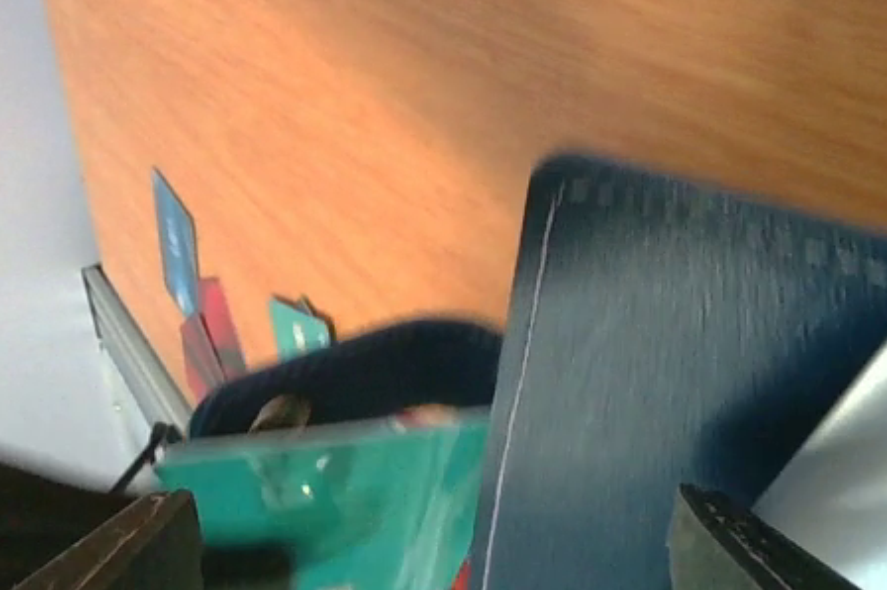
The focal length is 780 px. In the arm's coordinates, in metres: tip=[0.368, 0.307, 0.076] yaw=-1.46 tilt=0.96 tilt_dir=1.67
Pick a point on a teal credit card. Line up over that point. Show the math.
Teal credit card: at (367, 499)
Spot straight below the gripper: (576, 458)
Gap right in the image ≈ -0.028 m
Gap up in the image ≈ -0.020 m
Image right, in the arm's axes = (cos(yaw), sin(yaw)) = (cos(-1.46), sin(-1.46)) = (0.111, -0.994)
Image up, in the arm's axes = (-sin(yaw), cos(yaw)) = (0.994, 0.111)
Move = gap right * image right + gap up * image up = -0.028 * (0.111, -0.994) + (-0.020) * (0.994, 0.111) = (-0.023, 0.026) m
Target = tip + move = (0.368, 0.307) + (-0.023, 0.026) = (0.345, 0.333) m
Length of the move = sqrt((-0.023)^2 + 0.026^2) = 0.035 m
Lined up before the move (within 0.02 m)? 0.035 >= 0.02, so no
